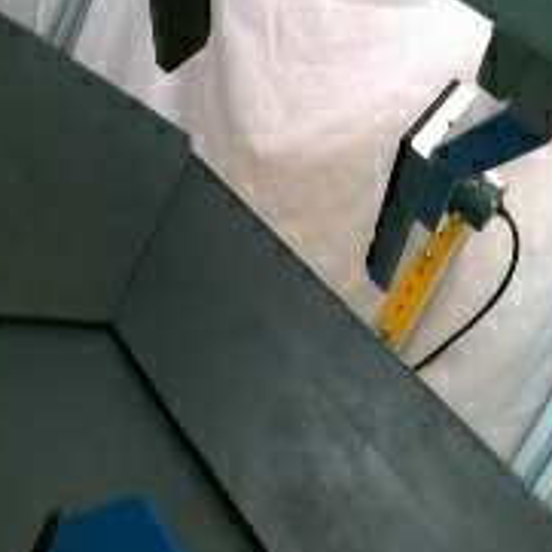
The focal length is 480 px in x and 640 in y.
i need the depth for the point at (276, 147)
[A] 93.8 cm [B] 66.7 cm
[B]
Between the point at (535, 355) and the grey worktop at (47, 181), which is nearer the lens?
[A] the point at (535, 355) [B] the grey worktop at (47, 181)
[B]
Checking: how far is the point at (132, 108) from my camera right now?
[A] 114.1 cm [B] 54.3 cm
[B]
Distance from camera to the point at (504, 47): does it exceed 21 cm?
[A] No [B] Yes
[A]
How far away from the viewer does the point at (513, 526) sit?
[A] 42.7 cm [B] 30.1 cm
[A]
